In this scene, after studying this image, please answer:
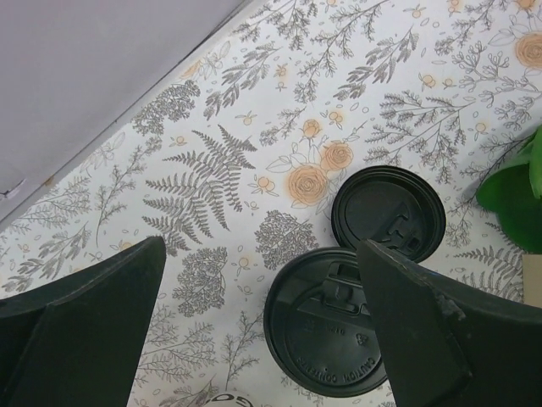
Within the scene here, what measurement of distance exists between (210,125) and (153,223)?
118 millimetres

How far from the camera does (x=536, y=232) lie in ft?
0.959

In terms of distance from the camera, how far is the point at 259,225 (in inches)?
12.91

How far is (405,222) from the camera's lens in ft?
0.948

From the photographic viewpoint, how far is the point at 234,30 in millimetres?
362

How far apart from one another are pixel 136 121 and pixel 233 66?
4.73 inches

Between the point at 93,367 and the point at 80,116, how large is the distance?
1.058 feet

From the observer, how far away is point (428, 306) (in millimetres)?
88

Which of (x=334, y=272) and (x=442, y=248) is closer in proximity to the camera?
(x=334, y=272)

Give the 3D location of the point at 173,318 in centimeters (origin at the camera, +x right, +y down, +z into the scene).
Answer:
(-8.9, 10.9, 32.4)

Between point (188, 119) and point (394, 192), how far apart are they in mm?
220

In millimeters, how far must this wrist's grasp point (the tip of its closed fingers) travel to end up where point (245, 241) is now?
179

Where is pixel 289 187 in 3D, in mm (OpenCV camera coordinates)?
(25, -19, 330)

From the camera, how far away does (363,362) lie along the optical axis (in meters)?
0.192

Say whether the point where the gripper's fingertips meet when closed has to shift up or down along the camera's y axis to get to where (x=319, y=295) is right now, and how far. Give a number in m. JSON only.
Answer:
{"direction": "down", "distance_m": 0.036}

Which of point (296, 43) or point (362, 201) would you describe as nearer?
point (362, 201)

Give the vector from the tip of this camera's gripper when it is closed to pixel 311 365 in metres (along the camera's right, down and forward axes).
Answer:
(0.029, 0.076, 0.046)

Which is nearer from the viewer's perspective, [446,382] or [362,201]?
[446,382]

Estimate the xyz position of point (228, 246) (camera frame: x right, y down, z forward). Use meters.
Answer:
(-0.036, 0.039, 0.328)

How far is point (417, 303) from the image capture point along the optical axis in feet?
0.308

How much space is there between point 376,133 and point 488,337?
29.0 cm

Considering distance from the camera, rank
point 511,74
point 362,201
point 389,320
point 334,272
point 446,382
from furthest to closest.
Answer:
1. point 511,74
2. point 362,201
3. point 334,272
4. point 389,320
5. point 446,382

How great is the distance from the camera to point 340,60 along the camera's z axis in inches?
13.54

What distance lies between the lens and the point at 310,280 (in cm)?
19.9

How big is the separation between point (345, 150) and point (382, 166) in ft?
0.150

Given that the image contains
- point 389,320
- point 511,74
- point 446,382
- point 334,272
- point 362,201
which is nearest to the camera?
point 446,382

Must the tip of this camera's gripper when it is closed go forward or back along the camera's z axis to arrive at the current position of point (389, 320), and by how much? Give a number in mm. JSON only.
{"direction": "back", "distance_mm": 35}
